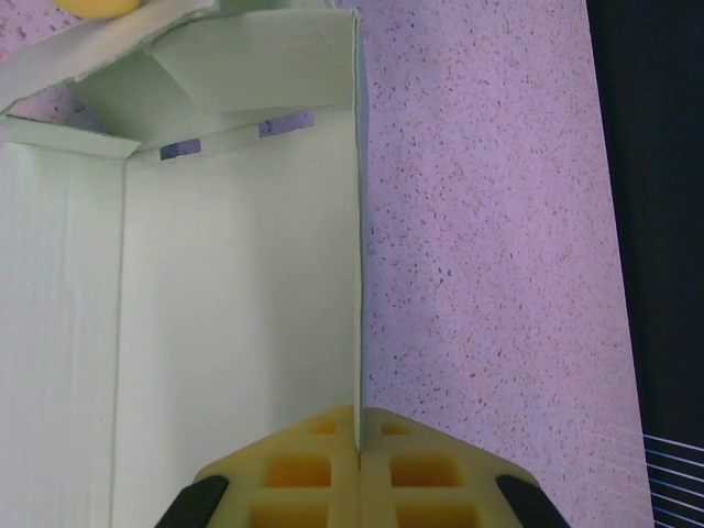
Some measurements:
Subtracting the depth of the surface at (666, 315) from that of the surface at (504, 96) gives -12cm.
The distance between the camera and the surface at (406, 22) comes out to 25cm.
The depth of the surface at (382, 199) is 24cm.
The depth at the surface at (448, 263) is 27cm.
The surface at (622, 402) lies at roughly 43cm from the camera.
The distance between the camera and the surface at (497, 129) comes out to 31cm.
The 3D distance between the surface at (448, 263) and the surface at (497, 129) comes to 11cm.
